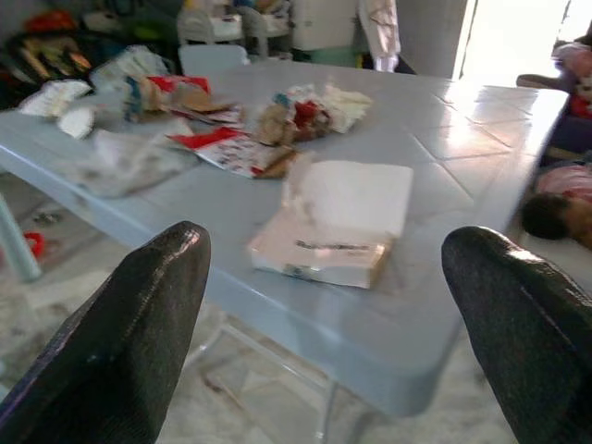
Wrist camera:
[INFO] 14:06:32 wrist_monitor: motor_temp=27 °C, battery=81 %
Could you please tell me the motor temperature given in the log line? The motor temperature in the log line is 27 °C.
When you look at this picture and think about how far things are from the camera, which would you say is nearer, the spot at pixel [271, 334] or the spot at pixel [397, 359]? spot at pixel [397, 359]
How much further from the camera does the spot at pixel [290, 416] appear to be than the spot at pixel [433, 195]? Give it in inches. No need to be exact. 22
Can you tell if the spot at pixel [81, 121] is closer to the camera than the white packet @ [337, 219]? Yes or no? No.
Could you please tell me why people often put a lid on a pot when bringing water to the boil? A lid keeps the heat and steam in, so the water boils sooner and uses less energy.
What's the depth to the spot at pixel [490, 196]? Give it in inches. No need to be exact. 15
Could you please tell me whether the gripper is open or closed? The gripper is open, with a wide gap between its two dark fingers.
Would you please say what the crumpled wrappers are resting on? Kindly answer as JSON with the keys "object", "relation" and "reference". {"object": "crumpled wrappers", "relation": "on", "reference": "grey table"}
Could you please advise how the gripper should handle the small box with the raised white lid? Grip it gently by the sides of its base, as it looks light and could be crushed, and avoid pulling on the raised lid.
